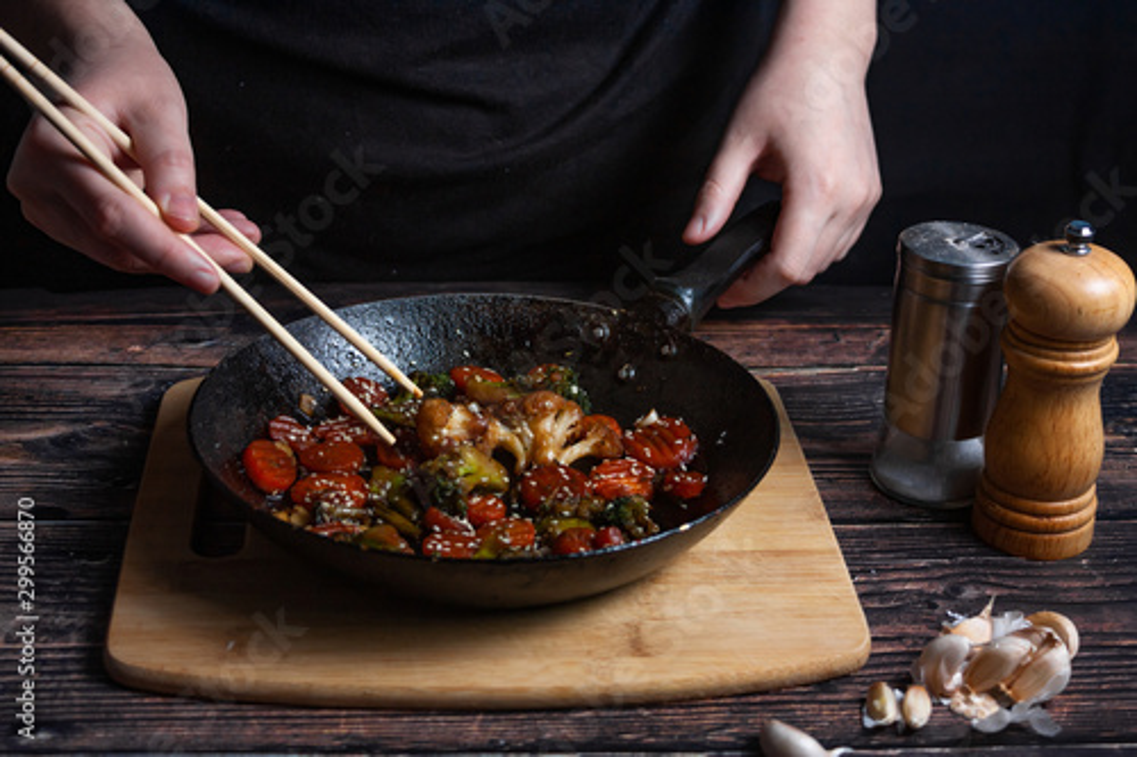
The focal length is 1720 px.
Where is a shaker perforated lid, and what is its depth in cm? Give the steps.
Location: (958, 251)
Opposite edges: (901, 246), (1013, 258)
Apparent size = √((1013 - 901)² + (258 - 246)²) = 113 px
Real size ≈ 4.9 cm
Depth = focal length · real size / apparent size = 1720 · 4.9 / 113 = 74.6 cm
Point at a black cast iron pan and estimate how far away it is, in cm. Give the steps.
Location: (517, 344)
Opposite edges: (194, 448), (758, 385)
Apparent size = √((758 - 194)² + (448 - 385)²) = 568 px
Real size ≈ 26.9 cm
Depth = focal length · real size / apparent size = 1720 · 26.9 / 568 = 81.5 cm
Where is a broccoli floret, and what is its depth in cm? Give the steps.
Location: (462, 478)
Opposite edges: (424, 485), (503, 467)
Apparent size = √((503 - 424)² + (485 - 467)²) = 81 px
Real size ≈ 3.5 cm
Depth = focal length · real size / apparent size = 1720 · 3.5 / 81 = 74.3 cm
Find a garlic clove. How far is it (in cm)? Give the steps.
Location: (792, 742)
Opposite edges: (760, 735), (847, 751)
Apparent size = √((847 - 760)² + (751 - 735)²) = 88 px
Real size ≈ 3.3 cm
Depth = focal length · real size / apparent size = 1720 · 3.3 / 88 = 64.5 cm
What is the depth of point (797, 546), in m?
0.746
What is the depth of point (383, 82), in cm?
97.6
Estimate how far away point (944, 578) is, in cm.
73.8
